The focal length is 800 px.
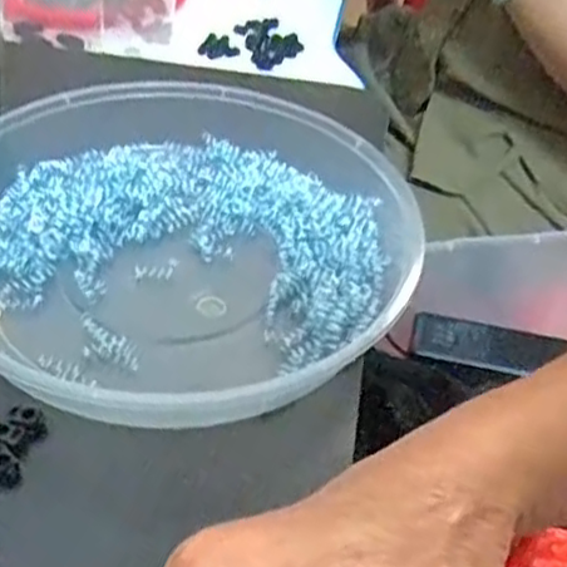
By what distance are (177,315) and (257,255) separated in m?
0.057

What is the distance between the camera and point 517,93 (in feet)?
2.611

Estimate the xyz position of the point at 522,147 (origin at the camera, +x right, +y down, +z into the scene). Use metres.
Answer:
(0.238, -0.135, 0.819)

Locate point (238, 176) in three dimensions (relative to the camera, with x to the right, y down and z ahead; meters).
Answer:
(-0.025, -0.059, 0.446)

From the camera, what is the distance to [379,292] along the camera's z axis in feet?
1.234

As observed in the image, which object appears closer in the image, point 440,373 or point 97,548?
point 97,548

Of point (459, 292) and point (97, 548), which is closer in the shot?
point (97, 548)

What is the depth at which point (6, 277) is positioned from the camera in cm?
37.5

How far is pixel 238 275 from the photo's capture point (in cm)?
39.7

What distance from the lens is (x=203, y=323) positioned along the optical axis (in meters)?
0.374

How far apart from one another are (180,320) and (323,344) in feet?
0.226

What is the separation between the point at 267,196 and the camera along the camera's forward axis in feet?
1.424

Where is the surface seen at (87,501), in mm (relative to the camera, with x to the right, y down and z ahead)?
(-77, 85, 308)

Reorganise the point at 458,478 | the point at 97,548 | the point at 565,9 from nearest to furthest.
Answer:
the point at 458,478 → the point at 97,548 → the point at 565,9

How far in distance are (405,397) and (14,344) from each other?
11.91 inches

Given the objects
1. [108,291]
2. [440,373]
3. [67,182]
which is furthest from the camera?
[440,373]

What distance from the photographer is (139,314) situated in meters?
0.373

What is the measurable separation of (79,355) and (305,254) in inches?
4.84

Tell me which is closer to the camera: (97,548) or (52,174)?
(97,548)

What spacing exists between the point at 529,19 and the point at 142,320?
0.516 m

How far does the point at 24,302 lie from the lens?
368mm

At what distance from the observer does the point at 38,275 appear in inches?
14.94

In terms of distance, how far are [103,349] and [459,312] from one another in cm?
39.7
